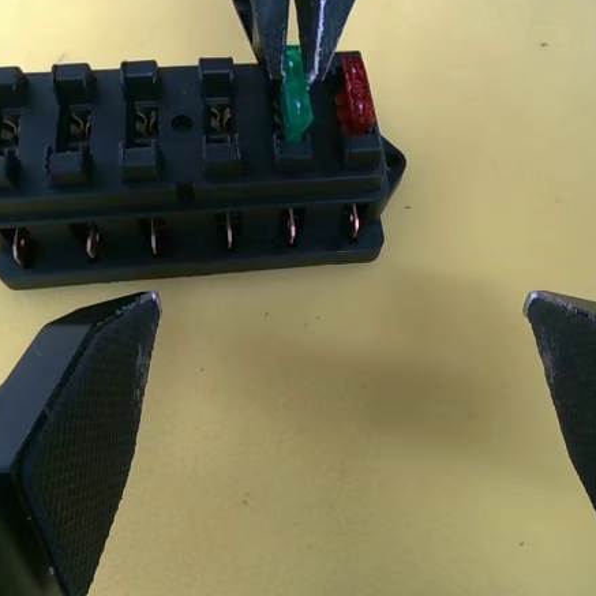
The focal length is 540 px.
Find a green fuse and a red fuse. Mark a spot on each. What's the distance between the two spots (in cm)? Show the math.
Green fuse: at (293, 108), depth ≈ 11.5 cm
Red fuse: at (355, 94), depth ≈ 12.2 cm
Gap across the image ≈ 1.5 cm
Depth gap = 12.2 - 11.5 = 0.7 cm
Straight-line distance = √(gap across the image² + depth gap²) = √(1.5² + 0.7²) = 1.7 cm
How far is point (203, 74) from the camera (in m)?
0.124
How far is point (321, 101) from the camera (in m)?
0.127
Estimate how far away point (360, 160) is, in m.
0.119
